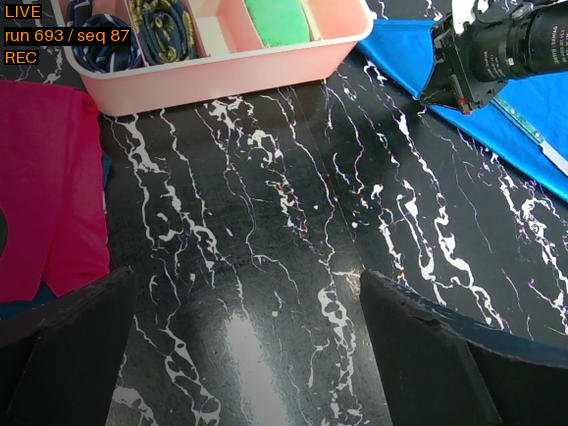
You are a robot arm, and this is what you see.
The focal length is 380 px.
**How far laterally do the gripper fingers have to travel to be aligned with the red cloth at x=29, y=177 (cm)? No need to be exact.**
Should be 20cm left.

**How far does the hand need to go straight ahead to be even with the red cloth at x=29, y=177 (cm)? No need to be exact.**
Approximately 17cm.

